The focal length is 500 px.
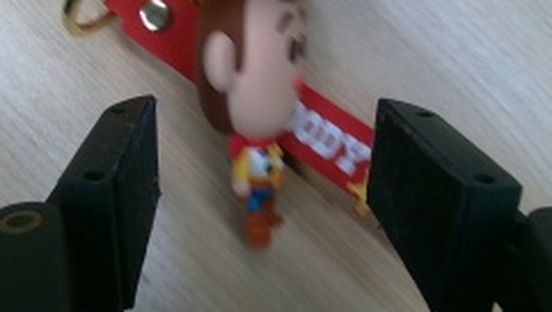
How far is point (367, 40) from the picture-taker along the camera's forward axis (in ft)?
0.421

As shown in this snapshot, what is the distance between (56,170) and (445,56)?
10.5 centimetres

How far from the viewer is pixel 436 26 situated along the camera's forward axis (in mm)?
129

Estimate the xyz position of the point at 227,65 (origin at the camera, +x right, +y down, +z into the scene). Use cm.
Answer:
(-1.0, -1.8, 9.6)

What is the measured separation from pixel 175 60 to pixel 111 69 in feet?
0.061

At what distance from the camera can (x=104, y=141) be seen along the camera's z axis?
3.17 inches

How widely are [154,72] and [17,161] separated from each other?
4.3 centimetres

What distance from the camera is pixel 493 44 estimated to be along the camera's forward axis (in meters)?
0.131

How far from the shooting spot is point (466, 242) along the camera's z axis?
0.076 m

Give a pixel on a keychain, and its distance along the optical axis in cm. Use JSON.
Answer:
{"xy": [259, 74], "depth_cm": 9.9}

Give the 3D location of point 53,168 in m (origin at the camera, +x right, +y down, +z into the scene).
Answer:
(-0.058, 0.003, 0.125)

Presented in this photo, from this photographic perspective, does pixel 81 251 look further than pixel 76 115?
No

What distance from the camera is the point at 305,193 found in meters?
0.131

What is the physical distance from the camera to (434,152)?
0.081 meters

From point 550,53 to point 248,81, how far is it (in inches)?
3.27

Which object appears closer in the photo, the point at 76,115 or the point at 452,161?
the point at 452,161

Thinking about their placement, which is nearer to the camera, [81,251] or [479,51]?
[81,251]

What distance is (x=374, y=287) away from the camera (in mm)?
135
